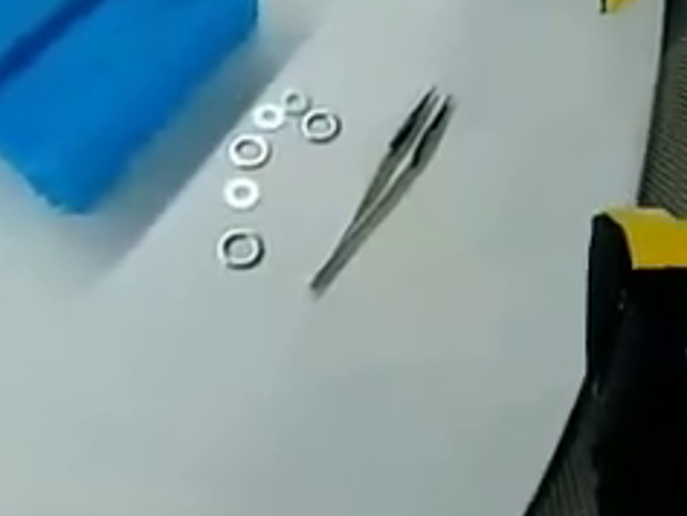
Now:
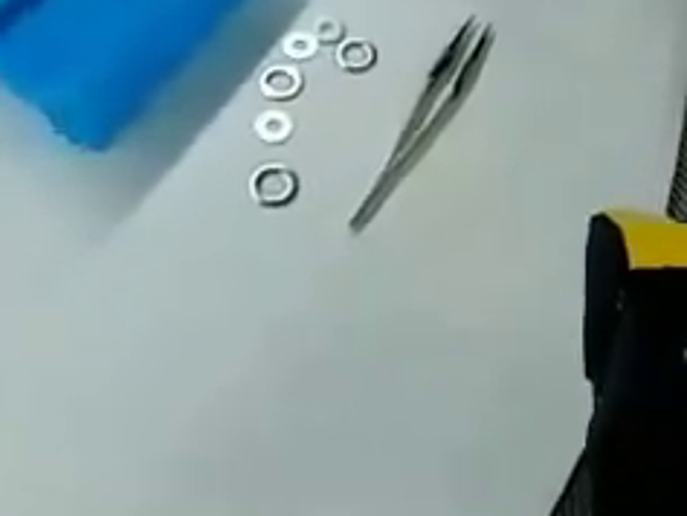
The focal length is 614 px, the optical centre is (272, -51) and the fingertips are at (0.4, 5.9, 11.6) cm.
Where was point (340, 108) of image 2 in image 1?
[305, 177]
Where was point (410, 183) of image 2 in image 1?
[370, 246]
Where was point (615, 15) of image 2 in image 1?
[579, 73]
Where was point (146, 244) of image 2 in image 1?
[124, 300]
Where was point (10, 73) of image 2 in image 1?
out of view
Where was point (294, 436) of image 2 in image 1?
[260, 476]
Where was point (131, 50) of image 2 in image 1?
[108, 123]
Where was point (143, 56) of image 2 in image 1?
[120, 125]
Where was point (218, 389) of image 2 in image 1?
[190, 433]
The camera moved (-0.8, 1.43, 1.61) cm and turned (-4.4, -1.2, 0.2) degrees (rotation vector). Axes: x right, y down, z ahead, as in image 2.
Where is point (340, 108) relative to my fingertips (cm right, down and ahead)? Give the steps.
Match in image 1: (305, 177)
Lens distortion: small
Corrected for the turn = (305, 177) rotated by (4.4, 1.2, -0.2) degrees = (318, 125)
Parallax in x = 318 - 340 = -22 px
Pixels from centre = 318 - 272 = 46 px
Depth = (focal length × move right - pixels from centre × move ahead) / parallax = (614 × (-0.8) - 46 × 1.61) / (-22) = (-491.2 - 74.06) / (-22) = -565.26 / (-22) = 25.7 cm
Right of the camera ≈ 2.9 cm
Down from the camera ≈ 6.9 cm
Offset = (right, down, depth) - fingertips = (2.9, 6.9, 25.7) - (0.4, 5.9, 11.6) = (2.5, 1.0, 14.1) cm
Between the fingers? no
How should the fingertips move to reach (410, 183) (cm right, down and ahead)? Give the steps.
Match in image 1: (370, 246)
Lens distortion: significant, but it mostly cancels in the depth
Corrected for the turn = (370, 246) rotated by (4.4, 1.2, -0.2) degrees = (381, 190)
Parallax in x = 381 - 410 = -29 px
Pixels from centre = 381 - 272 = 109 px
Depth = (focal length × move right - pixels from centre × move ahead) / parallax = (614 × (-0.8) - 109 × 1.61) / (-29) = (-491.2 - 175.49) / (-29) = -666.69 / (-29) = 23.0 cm
Right of the camera ≈ 5.6 cm
Down from the camera ≈ 9.4 cm
Offset = (right, down, depth) - fingertips = (5.6, 9.4, 23.0) - (0.4, 5.9, 11.6) = (5.2, 3.5, 11.4) cm
Between the fingers? no
